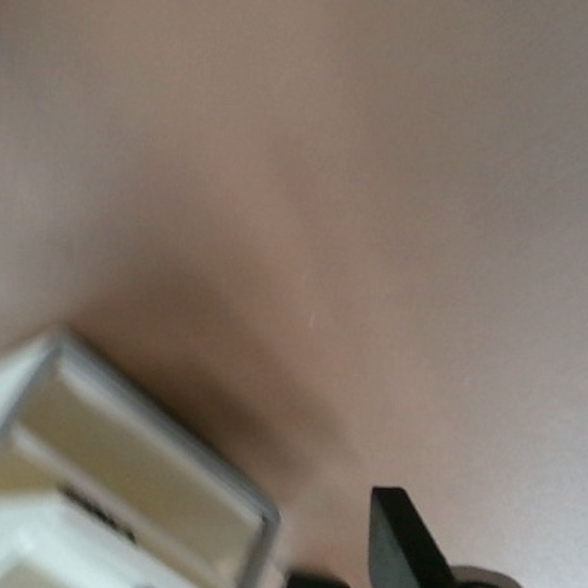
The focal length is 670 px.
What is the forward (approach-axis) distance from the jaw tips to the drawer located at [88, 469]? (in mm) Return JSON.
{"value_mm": 359}
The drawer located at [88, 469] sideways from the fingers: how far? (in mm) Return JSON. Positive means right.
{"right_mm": -90}
